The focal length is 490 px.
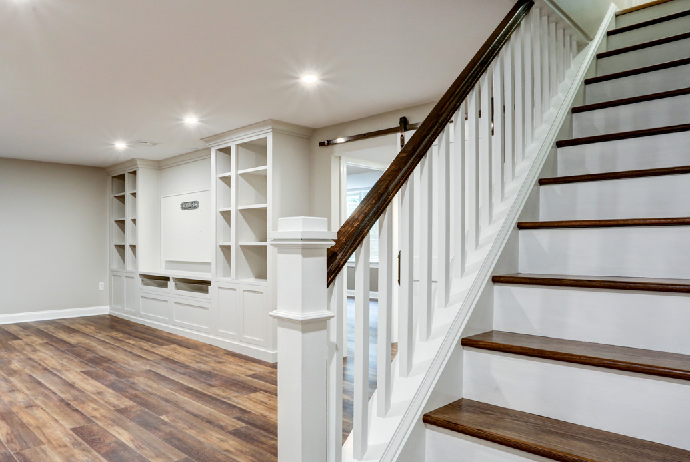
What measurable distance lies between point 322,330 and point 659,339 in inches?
38.2

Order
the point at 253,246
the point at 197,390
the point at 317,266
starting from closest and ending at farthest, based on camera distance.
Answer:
the point at 317,266
the point at 197,390
the point at 253,246

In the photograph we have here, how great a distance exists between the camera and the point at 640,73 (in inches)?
105

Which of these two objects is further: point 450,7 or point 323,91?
point 323,91

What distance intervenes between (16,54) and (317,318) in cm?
279

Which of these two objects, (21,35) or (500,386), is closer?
(500,386)

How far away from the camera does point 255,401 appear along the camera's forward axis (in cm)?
331

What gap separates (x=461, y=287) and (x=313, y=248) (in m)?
0.70

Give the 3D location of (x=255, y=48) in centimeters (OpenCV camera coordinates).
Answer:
(-54, -108, 290)

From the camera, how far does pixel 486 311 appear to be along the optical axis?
1.73 m

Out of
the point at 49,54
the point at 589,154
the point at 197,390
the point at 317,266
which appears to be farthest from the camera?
the point at 197,390

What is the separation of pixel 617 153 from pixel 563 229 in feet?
1.97

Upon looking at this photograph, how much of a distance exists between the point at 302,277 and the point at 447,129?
0.90 metres

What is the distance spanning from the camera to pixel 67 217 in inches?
264

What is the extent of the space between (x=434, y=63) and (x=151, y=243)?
4.75 meters

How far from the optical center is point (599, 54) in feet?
9.90

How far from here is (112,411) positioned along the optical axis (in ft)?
9.94

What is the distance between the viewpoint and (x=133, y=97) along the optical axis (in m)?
3.71

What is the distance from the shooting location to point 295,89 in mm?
3699

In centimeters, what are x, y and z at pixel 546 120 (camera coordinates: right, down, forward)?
(92, -51, 241)

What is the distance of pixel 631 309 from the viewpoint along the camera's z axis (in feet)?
4.99

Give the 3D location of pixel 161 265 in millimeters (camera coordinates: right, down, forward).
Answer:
(-2554, 479, 6510)

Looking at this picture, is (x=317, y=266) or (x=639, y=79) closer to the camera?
(x=317, y=266)
